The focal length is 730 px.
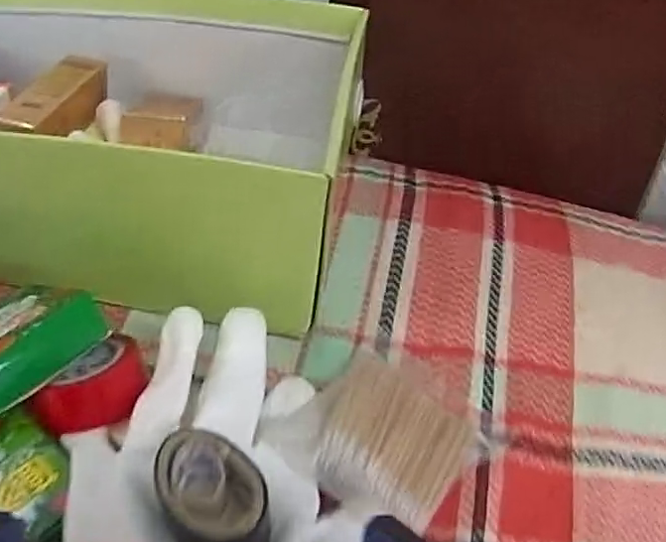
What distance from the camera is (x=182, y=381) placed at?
251 millimetres

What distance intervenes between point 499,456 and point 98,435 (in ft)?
0.52

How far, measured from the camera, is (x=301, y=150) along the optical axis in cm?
41.4

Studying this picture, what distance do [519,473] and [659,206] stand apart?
0.765 feet

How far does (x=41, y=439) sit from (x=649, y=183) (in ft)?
1.19

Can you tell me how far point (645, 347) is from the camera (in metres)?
0.34

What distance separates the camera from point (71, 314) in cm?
25.7

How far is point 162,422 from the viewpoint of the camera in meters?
0.24

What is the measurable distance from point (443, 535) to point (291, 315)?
4.27 inches

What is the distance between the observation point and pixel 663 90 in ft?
1.25

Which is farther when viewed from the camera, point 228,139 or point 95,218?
point 228,139

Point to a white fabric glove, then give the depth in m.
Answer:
[108,517], 0.208 m

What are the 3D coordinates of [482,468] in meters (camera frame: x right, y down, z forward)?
(0.062, 0.077, 0.284)

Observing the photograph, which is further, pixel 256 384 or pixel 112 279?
pixel 112 279

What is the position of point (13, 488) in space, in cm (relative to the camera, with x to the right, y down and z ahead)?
(-10.9, 7.5, 22.9)

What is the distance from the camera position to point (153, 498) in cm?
21.8

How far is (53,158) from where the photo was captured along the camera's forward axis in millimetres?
262

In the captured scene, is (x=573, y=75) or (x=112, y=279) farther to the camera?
(x=573, y=75)
